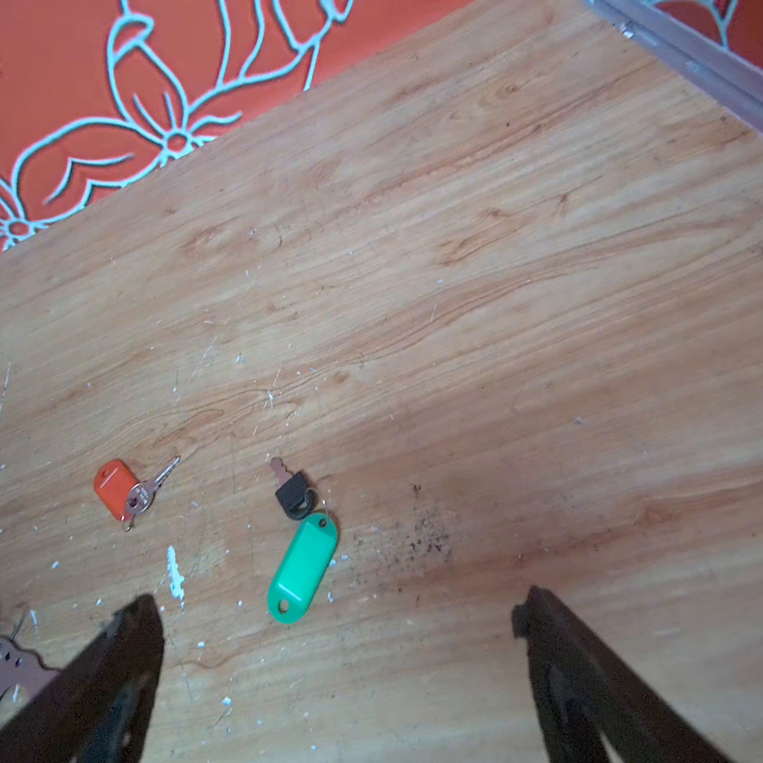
* **gripper approach offset of the green tag (cm):** 8.5
* **the green tag side-to-side offset from the fingertips (cm; positive means right):** -2.1
